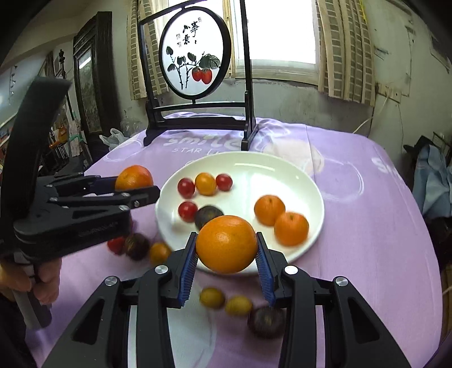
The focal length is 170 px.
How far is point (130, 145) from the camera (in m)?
0.525
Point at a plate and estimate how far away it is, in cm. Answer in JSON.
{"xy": [258, 174], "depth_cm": 32.9}
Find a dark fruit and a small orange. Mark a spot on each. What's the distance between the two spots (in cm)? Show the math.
Dark fruit: pixel (208, 212), depth ~ 23.6 cm
Small orange: pixel (269, 207), depth ~ 22.8 cm
Offset in the image plane ~ 8.2 cm
Depth offset = 23.6 - 22.8 = 0.8 cm
Total distance = sqrt(offset in the image plane**2 + depth offset**2) = sqrt(8.2**2 + 0.8**2) = 8.2 cm
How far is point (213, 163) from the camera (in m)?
0.345
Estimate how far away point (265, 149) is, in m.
0.420
